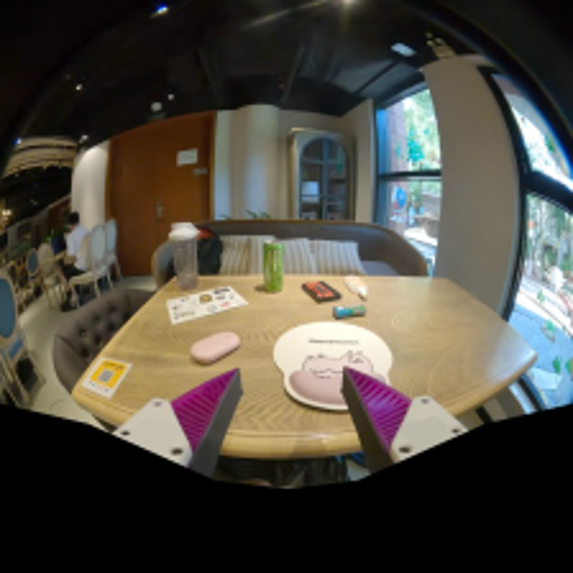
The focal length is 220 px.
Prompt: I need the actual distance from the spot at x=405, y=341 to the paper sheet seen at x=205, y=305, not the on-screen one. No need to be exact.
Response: roughly 52 cm

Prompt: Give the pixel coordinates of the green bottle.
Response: x=274, y=264

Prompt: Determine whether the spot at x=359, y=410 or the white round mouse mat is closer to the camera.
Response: the spot at x=359, y=410

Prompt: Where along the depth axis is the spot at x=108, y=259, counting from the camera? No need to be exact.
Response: roughly 234 cm

